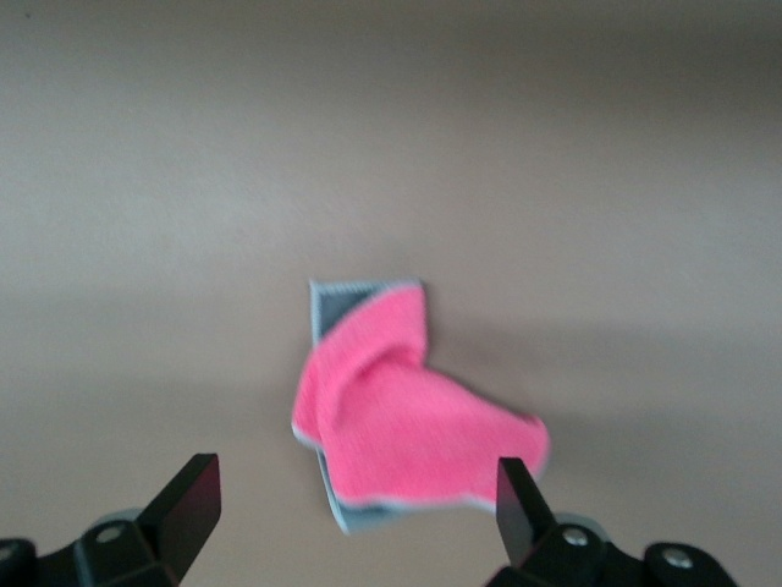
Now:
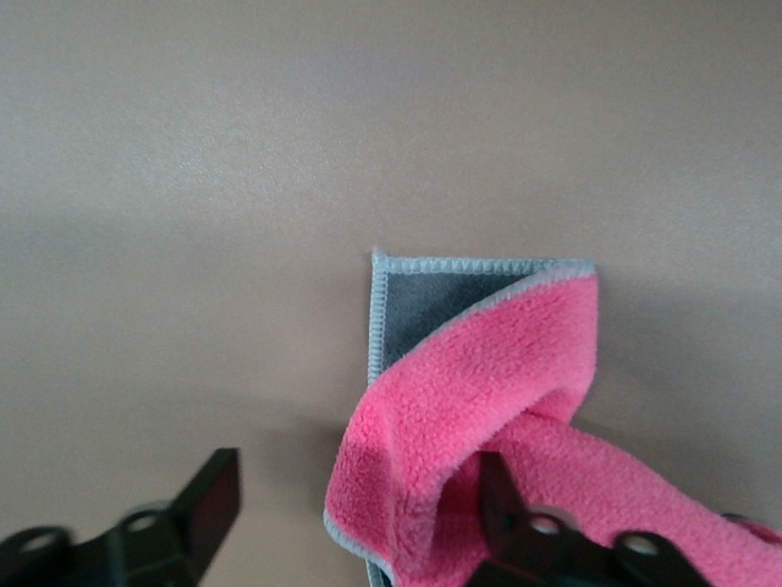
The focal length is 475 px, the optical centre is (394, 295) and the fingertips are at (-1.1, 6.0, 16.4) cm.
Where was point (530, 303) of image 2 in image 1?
[383, 302]
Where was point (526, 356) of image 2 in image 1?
[380, 328]
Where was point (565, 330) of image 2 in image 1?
[401, 315]
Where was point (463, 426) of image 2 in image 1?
[350, 361]
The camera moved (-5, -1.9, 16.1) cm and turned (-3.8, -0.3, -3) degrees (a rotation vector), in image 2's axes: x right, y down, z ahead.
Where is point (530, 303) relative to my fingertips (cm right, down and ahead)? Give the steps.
Same point in image 1: (383, 302)
Lens distortion: small
Without the rotation = (383, 302) rotated by (3.8, 0.3, 3) degrees = (386, 270)
Shift in x = 386 − 530 = -144 px
Pixels from centre = 386 − 394 = -8 px
Depth = (focal length × move right − pixels from centre × move ahead) / shift = (475 × (-5) − (-8) × 16.1) / (-144) = (-2375 − (-128.8)) / (-144) = -2246.2 / (-144) = 15.6 cm
Right of the camera = (x − centre x) × depth / focal length = (530 − 394) × 15.6 / 475 = 4.5 cm
Down from the camera = (y − centre y) × depth / focal length = (303 − 295) × 15.6 / 475 = 0.3 cm
Offset = (right, down, depth) − fingertips = (4.5, 0.3, 15.6) − (-1.1, 6.0, 16.4) = (5.6, -5.7, -0.8) cm
Is that point where the fingertips would close? no
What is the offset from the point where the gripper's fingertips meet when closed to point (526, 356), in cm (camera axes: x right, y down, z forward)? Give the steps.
Same point in image 1: (380, 328)
Lens distortion: small
Without the rotation = (380, 328) rotated by (3.8, 0.3, 3) degrees = (382, 296)
Shift in x = 382 − 526 = -144 px
Pixels from centre = 382 − 394 = -12 px
Depth = (focal length × move right − pixels from centre × move ahead) / shift = (475 × (-5) − (-12) × 16.1) / (-144) = (-2375 − (-193.2)) / (-144) = -2181.8 / (-144) = 15.2 cm
Right of the camera = (x − centre x) × depth / focal length = (526 − 394) × 15.2 / 475 = 4.2 cm
Down from the camera = (y − centre y) × depth / focal length = (356 − 295) × 15.2 / 475 = 2.0 cm
Offset = (right, down, depth) − fingertips = (4.2, 2.0, 15.2) − (-1.1, 6.0, 16.4) = (5.3, -4.0, -1.2) cm
Is that point where the fingertips would close? no
